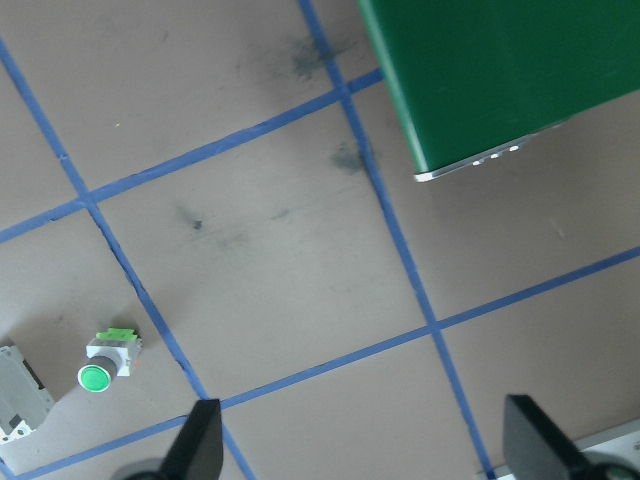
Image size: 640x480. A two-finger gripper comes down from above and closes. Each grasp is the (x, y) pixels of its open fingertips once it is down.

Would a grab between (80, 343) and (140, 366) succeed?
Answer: Yes

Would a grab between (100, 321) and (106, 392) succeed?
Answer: Yes

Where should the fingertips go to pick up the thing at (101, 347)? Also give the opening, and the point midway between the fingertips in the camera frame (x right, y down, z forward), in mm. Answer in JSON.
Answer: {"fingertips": [[77, 338], [140, 379]], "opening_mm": 67, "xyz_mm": [-195, 110, 418]}

